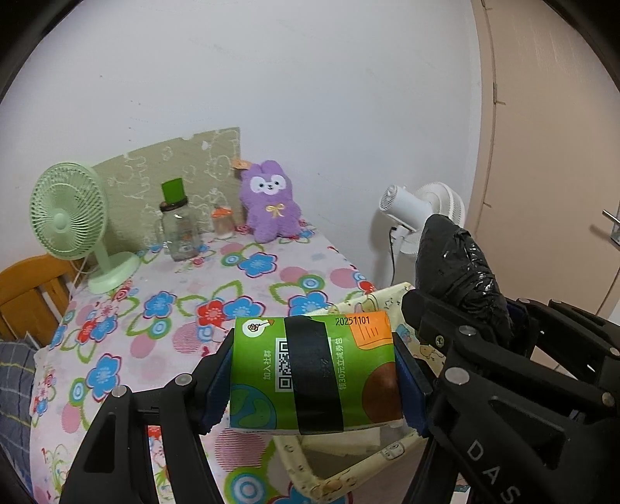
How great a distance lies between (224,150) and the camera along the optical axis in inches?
21.24

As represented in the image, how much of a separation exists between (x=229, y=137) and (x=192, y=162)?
118mm

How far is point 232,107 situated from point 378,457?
700 millimetres

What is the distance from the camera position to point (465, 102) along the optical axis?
700 mm

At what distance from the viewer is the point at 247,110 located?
503 mm

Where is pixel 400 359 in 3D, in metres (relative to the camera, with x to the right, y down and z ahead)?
(0.036, 0.036, 0.088)

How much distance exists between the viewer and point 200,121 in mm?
472

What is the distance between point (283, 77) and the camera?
482 millimetres

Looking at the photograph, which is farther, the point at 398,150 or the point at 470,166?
the point at 470,166

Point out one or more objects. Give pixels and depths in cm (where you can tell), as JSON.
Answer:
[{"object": "green tissue pack", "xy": [264, 371], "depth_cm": 8.8}, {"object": "purple plush rabbit", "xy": [270, 208], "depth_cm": 54.3}, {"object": "green desk fan", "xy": [67, 216]}, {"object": "open yellow fabric box", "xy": [349, 461], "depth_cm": 15.9}, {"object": "flowered table", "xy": [162, 309], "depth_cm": 37.0}, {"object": "green lid", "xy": [173, 190], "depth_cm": 42.8}]

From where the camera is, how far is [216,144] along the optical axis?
52.1cm

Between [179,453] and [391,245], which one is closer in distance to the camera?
[179,453]

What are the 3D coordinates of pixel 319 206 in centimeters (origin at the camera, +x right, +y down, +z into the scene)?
(2.2, -20.4, 74.2)

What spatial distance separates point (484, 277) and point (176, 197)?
0.536 metres

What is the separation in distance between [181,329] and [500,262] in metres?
1.220

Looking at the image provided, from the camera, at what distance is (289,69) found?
473 mm

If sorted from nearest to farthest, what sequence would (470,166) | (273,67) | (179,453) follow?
(179,453)
(273,67)
(470,166)

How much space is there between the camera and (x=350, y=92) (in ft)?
1.856
